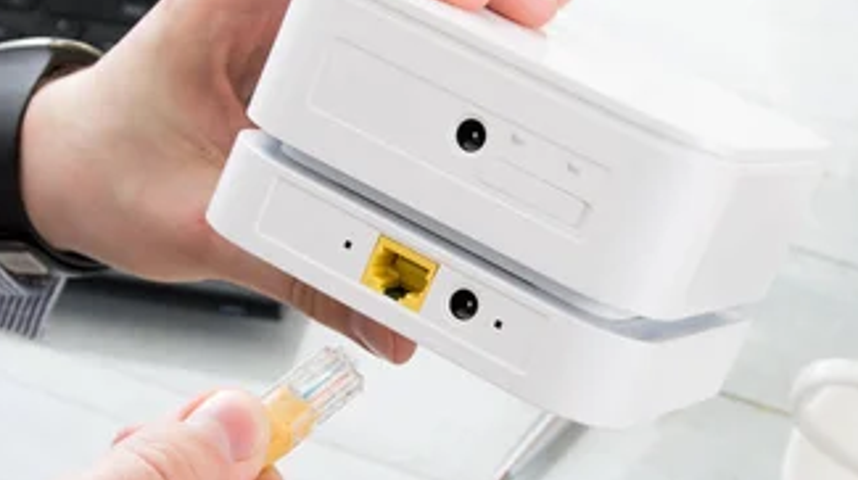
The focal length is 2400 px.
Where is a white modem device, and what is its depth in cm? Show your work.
Pixel: (516, 193)
Edges: (257, 98), (764, 288)
Span in pixels = sqrt((764 - 257)^2 + (288 - 98)^2) = 541 px
Physical span: about 12.1 cm
Distance from the camera = focal length * physical span / span in pixels = 2400 * 12.1 / 541 = 53.7 cm
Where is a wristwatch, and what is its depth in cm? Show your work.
Pixel: (6, 154)
Edges: (14, 40), (14, 272)
Span in pixels = 272 - 40 = 232 px
Physical span: about 6.8 cm
Distance from the camera = focal length * physical span / span in pixels = 2400 * 6.8 / 232 = 70.3 cm
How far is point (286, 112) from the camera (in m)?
0.546
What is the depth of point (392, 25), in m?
0.535
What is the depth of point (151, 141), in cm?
67.2
